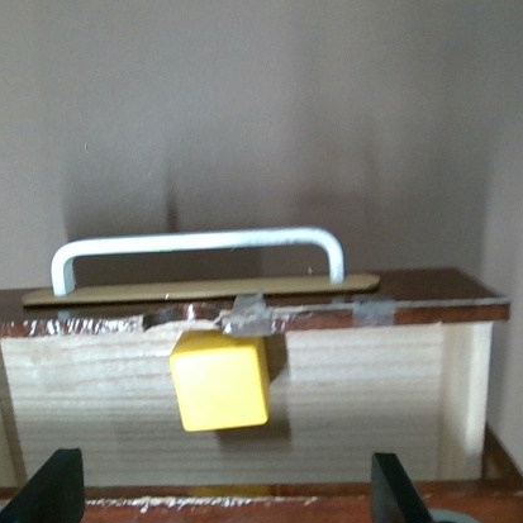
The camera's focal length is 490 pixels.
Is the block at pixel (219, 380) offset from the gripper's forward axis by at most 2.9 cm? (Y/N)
Y
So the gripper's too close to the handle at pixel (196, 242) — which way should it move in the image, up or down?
down
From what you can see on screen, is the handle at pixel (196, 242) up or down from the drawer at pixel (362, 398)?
up
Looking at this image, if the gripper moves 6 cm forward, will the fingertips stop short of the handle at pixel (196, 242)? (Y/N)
Y
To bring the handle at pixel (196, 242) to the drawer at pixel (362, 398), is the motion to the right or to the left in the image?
right
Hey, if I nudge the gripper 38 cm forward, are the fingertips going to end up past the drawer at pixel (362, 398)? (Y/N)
Y
